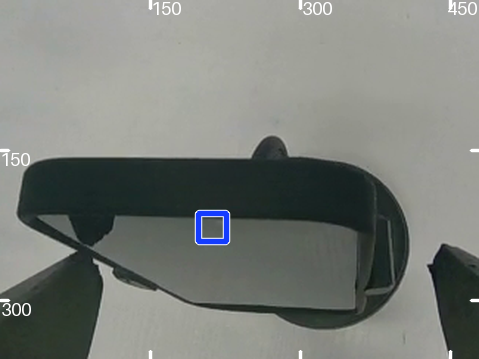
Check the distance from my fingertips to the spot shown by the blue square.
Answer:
3.0 centimetres.
